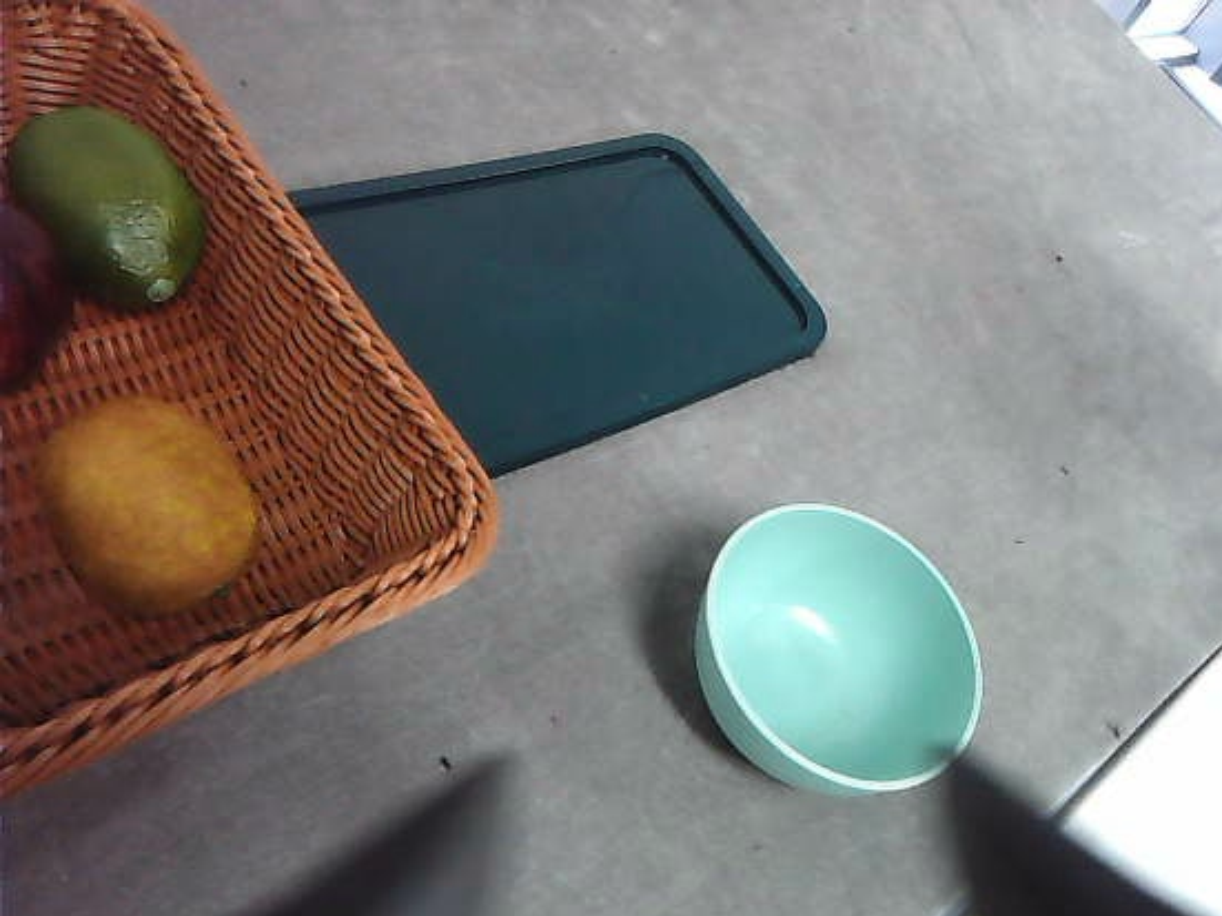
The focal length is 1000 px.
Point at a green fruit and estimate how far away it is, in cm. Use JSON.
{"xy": [107, 205], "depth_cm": 35.0}
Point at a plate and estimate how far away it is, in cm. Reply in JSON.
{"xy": [566, 291], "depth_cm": 49.6}
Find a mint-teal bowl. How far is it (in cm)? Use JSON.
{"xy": [843, 648], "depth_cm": 44.5}
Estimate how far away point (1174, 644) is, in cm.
54.5
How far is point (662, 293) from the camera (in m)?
0.522
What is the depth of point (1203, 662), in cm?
54.7
